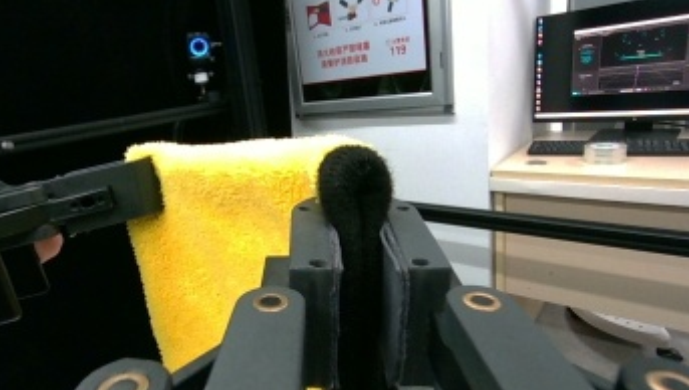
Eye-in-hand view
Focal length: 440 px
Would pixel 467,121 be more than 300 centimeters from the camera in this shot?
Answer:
no
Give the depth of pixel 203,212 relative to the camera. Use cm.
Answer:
Roughly 17.4 centimeters.
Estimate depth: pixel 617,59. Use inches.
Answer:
The camera is 56.2 inches from pixel 617,59.
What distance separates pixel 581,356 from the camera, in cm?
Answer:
Roughly 158.7 centimeters.
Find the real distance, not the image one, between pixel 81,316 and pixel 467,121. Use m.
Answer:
I get 1.387 meters.
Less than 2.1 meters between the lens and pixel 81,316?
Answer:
yes
